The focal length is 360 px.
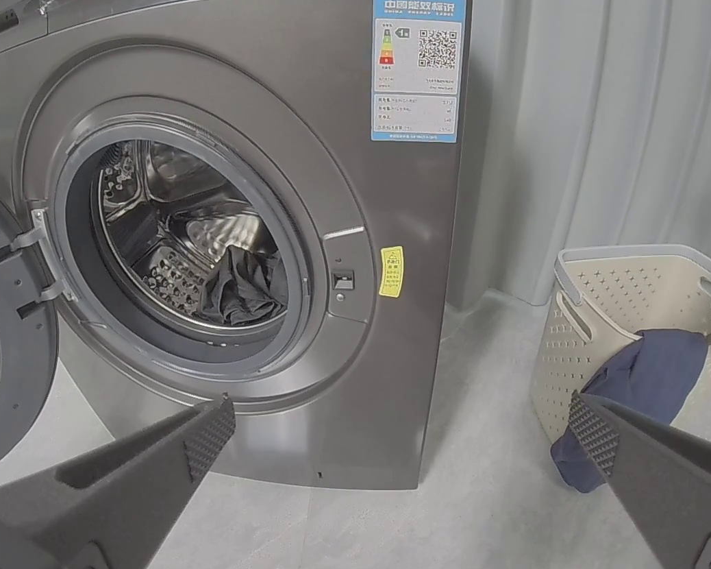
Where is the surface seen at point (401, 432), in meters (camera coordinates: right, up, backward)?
(0.059, -0.202, -0.472)

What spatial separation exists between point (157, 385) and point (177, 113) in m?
0.39

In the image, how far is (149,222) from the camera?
623 mm

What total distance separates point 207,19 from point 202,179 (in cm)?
43.0

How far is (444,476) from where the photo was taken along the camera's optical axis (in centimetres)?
61.9

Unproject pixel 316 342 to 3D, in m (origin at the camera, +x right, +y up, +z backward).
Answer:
(-0.042, -0.064, -0.394)

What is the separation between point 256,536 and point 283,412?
0.28 metres

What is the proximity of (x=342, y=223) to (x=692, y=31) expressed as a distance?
103.1cm

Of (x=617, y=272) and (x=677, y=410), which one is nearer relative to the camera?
(x=677, y=410)

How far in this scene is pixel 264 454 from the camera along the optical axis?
0.55 m

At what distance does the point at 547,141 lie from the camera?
73.6 centimetres

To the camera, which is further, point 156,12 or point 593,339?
point 593,339

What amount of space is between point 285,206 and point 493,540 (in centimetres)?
60.7

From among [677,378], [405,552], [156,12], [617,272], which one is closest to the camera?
[156,12]

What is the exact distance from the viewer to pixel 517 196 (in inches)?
33.75

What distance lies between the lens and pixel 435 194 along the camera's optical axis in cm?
27.6

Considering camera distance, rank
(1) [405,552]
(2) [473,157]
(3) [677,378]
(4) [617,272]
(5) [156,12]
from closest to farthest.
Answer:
(5) [156,12] → (3) [677,378] → (1) [405,552] → (4) [617,272] → (2) [473,157]

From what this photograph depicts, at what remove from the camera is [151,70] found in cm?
24.6

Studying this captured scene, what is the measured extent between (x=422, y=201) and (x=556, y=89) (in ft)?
2.19

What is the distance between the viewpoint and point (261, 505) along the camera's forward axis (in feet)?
1.93

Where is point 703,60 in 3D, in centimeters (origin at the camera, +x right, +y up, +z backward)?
(87.3, 53.0, -52.0)

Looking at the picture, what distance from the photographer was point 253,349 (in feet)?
1.45

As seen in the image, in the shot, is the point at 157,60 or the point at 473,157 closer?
the point at 157,60
